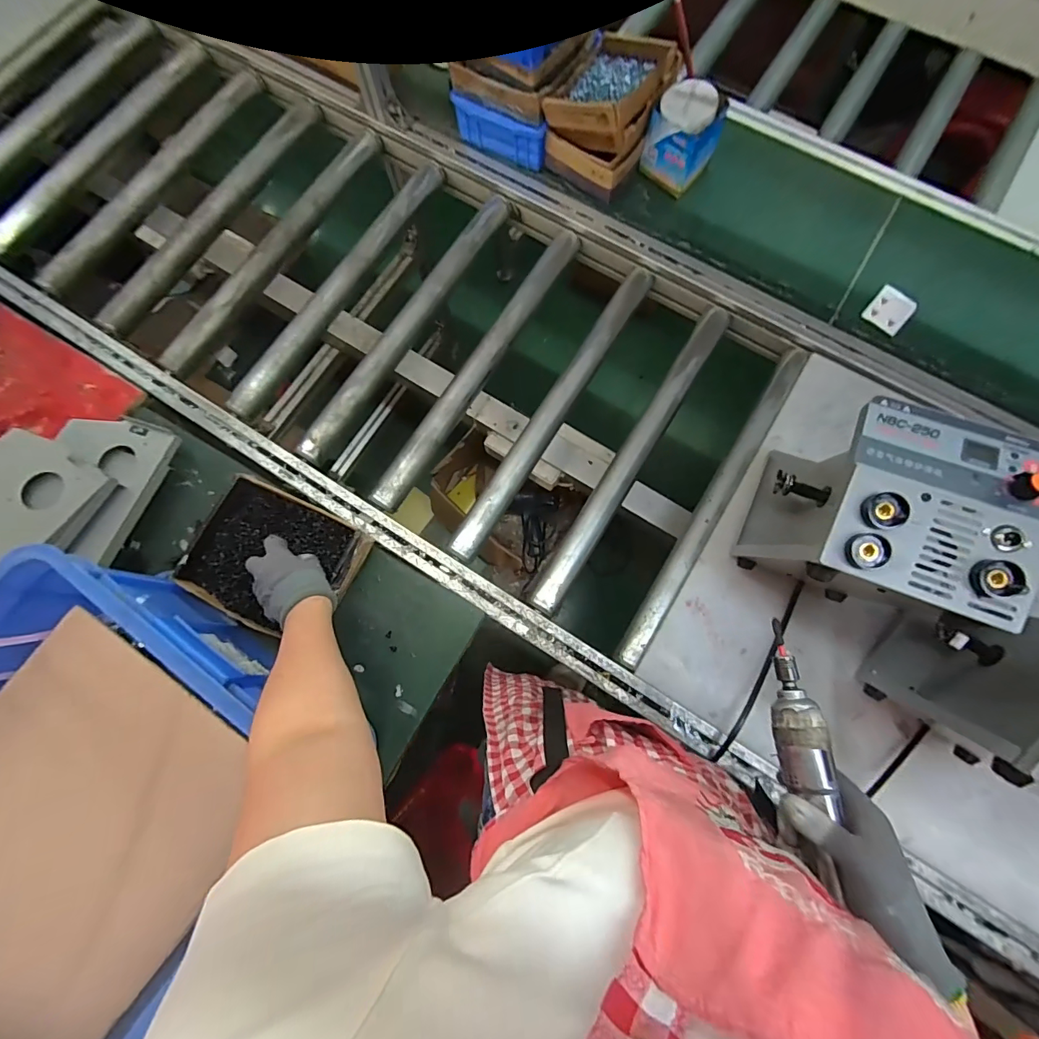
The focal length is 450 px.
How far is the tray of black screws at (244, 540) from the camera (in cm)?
62.7
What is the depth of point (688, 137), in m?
0.701
